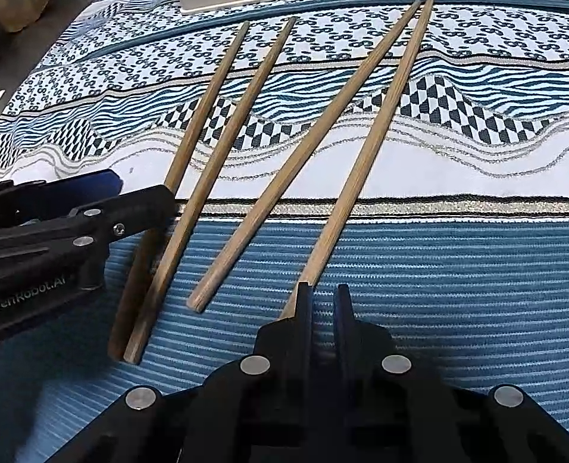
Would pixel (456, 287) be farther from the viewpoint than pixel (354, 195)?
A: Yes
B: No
B: No
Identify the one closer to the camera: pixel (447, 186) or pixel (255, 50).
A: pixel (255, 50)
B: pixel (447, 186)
B: pixel (447, 186)
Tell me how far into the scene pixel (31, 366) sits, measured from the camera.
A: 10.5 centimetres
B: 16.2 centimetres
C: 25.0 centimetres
B: 16.2 centimetres
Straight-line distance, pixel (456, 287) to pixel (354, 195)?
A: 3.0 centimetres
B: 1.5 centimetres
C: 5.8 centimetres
C: 5.8 centimetres
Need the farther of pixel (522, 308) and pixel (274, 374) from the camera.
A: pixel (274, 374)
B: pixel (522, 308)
B: pixel (522, 308)
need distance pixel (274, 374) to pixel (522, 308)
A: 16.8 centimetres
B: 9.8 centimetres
B: 9.8 centimetres
